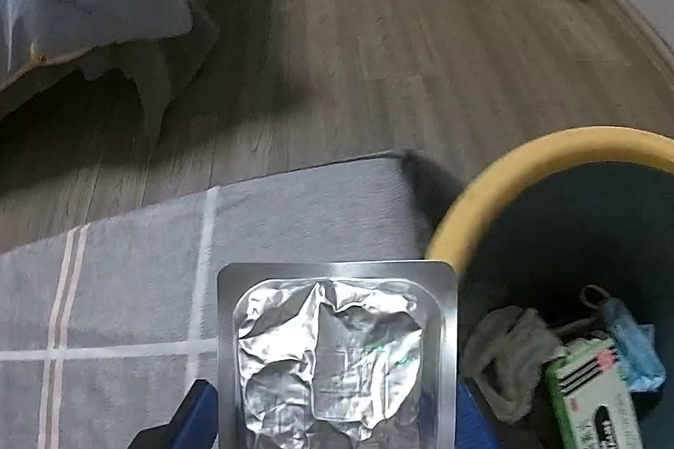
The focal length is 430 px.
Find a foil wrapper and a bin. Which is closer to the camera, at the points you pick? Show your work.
Foil wrapper: at (330, 356), depth ≈ 12.2 cm
Bin: at (629, 211), depth ≈ 23.3 cm
Compare the depths: 12.2 < 23.3
Closer to the camera: foil wrapper
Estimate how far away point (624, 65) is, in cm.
54.0
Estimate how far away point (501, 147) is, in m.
0.521
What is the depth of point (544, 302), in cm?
34.5
